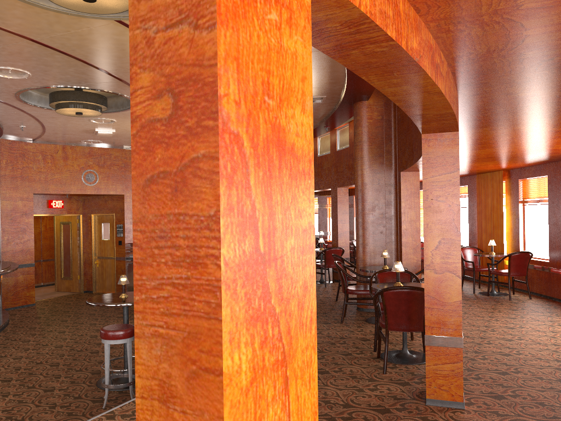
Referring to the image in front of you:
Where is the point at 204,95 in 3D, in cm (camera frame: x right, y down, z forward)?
(-15, -23, 94)

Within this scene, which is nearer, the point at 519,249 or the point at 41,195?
the point at 519,249

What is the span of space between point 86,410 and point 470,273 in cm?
834

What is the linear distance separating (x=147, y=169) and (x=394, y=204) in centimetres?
651

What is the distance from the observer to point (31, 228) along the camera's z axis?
10.6 m

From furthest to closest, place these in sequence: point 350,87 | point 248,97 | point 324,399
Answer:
1. point 350,87
2. point 324,399
3. point 248,97

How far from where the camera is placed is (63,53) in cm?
510

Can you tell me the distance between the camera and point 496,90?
318 cm

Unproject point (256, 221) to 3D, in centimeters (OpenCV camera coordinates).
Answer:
(-5, 1, 100)

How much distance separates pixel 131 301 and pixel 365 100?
4370 mm

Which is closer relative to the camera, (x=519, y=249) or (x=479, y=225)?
(x=519, y=249)

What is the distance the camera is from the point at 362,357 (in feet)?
16.2

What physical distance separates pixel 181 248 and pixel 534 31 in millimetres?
1992

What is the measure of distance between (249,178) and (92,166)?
1130cm

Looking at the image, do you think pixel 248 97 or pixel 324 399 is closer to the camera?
pixel 248 97

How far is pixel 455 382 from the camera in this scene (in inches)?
142

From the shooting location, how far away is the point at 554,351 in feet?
16.5

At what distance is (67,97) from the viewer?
6.79 metres

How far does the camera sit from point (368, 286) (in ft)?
22.3

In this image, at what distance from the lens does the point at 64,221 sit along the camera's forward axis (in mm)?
12511

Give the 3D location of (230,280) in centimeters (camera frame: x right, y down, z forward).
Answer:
(-10, 12, 94)

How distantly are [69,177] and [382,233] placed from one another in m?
7.46

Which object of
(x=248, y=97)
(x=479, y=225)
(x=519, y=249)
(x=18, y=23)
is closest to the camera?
(x=248, y=97)
